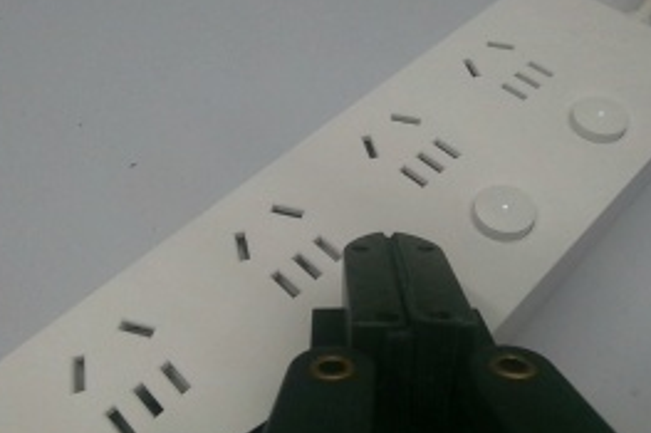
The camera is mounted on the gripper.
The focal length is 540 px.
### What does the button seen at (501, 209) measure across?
The width across the button seen at (501, 209) works out to 1.4 centimeters.

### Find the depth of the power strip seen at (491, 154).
By my estimate, the power strip seen at (491, 154) is 13.5 centimeters from the camera.

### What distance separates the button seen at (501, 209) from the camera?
The camera sees the button seen at (501, 209) at a depth of 12.4 centimeters.

